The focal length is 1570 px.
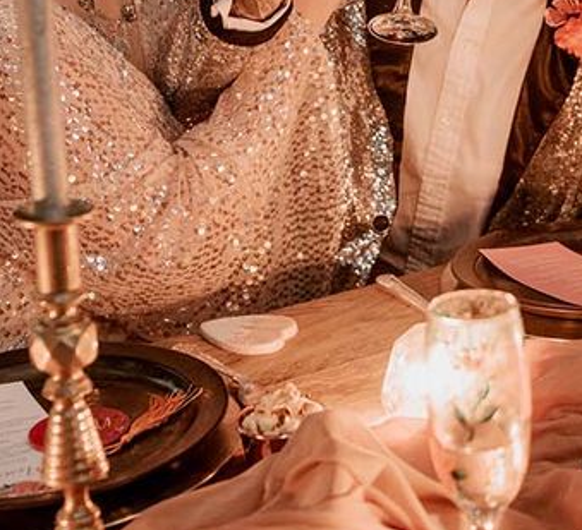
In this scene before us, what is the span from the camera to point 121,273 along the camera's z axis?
2170mm

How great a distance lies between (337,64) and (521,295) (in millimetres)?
906

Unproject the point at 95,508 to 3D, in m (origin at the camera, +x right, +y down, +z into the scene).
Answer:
(-0.15, 0.19, 1.25)

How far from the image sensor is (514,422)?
1.05m

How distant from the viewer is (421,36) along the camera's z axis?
2.10 meters

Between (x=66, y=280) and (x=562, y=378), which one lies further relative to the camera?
(x=562, y=378)

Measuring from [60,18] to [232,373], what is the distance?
70 centimetres

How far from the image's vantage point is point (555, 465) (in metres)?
1.34

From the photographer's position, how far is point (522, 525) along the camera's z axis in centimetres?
124

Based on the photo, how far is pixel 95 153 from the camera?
212 centimetres

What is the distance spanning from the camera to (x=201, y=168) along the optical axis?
221cm

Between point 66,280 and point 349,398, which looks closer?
point 66,280

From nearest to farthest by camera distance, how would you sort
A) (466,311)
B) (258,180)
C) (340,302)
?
(466,311), (340,302), (258,180)

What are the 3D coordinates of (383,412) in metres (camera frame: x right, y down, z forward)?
(0.09, 0.14, 1.54)

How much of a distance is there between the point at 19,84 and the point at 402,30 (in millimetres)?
502

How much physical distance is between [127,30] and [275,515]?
143 cm

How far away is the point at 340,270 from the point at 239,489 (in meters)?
1.35

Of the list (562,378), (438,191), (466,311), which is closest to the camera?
(466,311)

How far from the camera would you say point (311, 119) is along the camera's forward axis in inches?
95.2

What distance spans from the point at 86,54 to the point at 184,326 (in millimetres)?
422

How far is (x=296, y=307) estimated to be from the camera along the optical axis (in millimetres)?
1886

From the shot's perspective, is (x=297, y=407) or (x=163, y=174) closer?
(x=297, y=407)

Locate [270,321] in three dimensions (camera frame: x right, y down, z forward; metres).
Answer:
(-0.02, 0.06, 1.80)
